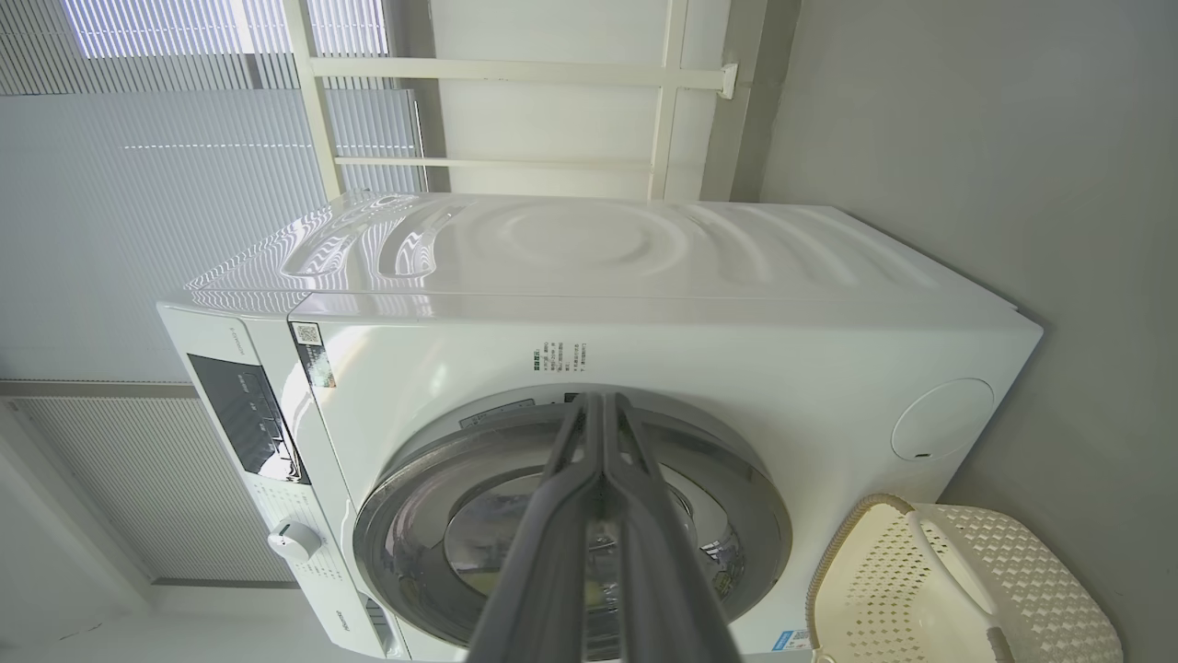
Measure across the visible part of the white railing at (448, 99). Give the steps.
Real size: about 79.0 cm
Opposite edges: (303, 99), (675, 99)
Size in pixels = 675 - 303 = 372 px
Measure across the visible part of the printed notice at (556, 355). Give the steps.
Real size: about 4.5 cm
Opposite edges: (533, 355), (586, 357)
Size in pixels = sqrt((586 - 533)^2 + (357 - 355)^2) = 53 px
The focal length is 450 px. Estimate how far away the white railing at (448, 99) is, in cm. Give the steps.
Depth = focal length * real size / size in pixels = 450 * 79.0 / 372 = 95.6 cm
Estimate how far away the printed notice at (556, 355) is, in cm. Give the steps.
Depth = focal length * real size / size in pixels = 450 * 4.5 / 53 = 38.2 cm
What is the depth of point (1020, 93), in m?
0.420
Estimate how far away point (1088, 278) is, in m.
0.362
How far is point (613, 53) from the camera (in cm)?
96.2
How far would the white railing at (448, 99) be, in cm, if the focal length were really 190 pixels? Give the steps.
Depth = focal length * real size / size in pixels = 190 * 79.0 / 372 = 40.3 cm
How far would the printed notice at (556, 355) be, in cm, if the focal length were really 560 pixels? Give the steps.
Depth = focal length * real size / size in pixels = 560 * 4.5 / 53 = 47.5 cm
